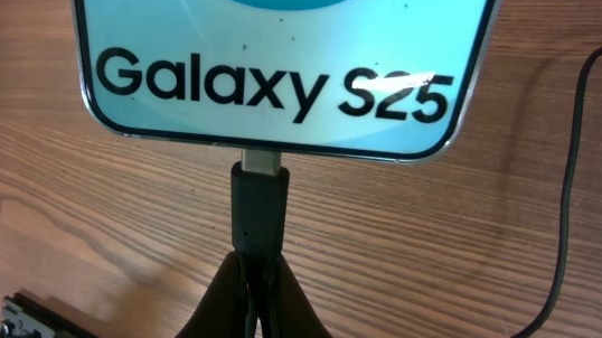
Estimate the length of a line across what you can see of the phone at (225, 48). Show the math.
True span ~ 7.0 cm
Edge pixels: (77, 48), (486, 48)
Span in the image = 486 - 77 = 409 px
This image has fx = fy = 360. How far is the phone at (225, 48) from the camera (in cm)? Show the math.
Depth = focal length * true span / span in the image = 360 * 7.0 / 409 = 6.2 cm
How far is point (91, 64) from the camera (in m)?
0.066
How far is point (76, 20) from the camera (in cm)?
6.3
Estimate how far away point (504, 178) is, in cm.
25.5
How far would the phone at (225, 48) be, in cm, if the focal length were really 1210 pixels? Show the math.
Depth = focal length * true span / span in the image = 1210 * 7.0 / 409 = 20.7 cm
